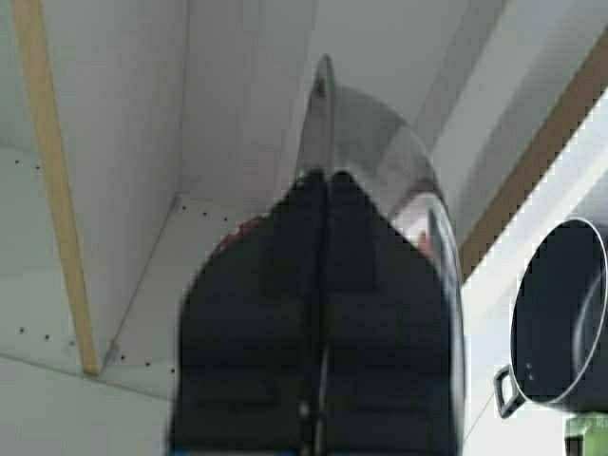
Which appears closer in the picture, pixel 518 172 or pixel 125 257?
pixel 518 172

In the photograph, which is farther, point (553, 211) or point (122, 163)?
point (553, 211)

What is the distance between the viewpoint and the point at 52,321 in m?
0.695

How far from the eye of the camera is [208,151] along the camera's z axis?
779mm

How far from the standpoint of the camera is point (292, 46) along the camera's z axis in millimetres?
661

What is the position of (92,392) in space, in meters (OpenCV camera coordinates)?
(-0.256, 0.190, 0.652)

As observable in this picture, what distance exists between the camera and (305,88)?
69.4cm

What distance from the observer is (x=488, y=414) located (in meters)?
1.055

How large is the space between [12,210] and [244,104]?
33.0cm

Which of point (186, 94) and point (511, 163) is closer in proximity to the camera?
point (511, 163)

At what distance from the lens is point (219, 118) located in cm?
73.7

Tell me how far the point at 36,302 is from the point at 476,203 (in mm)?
556

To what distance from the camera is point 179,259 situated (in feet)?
2.548

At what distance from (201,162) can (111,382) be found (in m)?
0.290

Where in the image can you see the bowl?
(381, 143)

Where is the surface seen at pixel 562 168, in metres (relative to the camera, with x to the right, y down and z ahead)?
(0.302, -0.061, 0.795)

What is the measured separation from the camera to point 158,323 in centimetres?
72.0

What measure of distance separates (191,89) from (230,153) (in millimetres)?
101
